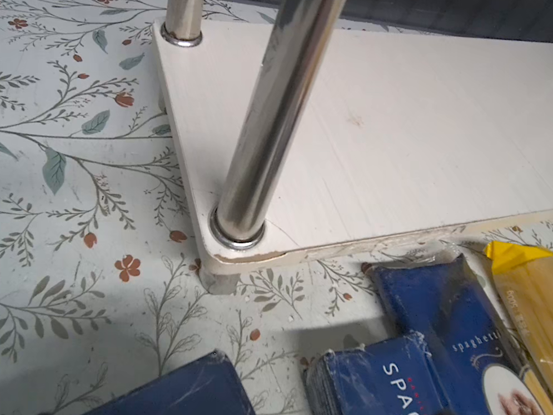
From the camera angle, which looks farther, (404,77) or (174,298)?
(404,77)

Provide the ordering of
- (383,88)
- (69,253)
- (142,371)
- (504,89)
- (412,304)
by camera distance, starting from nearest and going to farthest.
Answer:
(142,371) < (69,253) < (412,304) < (383,88) < (504,89)

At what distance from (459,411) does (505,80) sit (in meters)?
0.293

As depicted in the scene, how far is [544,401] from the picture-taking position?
0.246m

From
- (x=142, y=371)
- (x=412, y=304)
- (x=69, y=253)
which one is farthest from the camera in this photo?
(x=412, y=304)

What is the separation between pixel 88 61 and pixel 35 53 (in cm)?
4.3

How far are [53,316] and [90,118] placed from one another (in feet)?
0.505

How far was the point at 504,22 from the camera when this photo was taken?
24.90 inches

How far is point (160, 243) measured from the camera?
24.8 centimetres

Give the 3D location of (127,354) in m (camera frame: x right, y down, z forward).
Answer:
(-0.086, 0.079, 0.204)

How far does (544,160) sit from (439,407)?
214mm

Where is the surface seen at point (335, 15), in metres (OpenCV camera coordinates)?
(0.016, -0.052, 0.113)

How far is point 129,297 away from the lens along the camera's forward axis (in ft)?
0.728

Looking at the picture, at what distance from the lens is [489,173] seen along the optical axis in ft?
0.949

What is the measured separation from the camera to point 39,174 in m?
0.248

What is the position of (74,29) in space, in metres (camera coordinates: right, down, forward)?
(-0.193, -0.158, 0.342)

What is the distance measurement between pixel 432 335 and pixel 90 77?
32.5 centimetres

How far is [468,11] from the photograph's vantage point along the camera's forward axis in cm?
59.9

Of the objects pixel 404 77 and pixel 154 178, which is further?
pixel 404 77

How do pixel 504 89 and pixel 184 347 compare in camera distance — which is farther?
pixel 504 89

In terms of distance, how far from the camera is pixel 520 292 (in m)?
0.300

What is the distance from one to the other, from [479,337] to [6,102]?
375mm

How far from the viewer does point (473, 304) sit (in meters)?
0.268
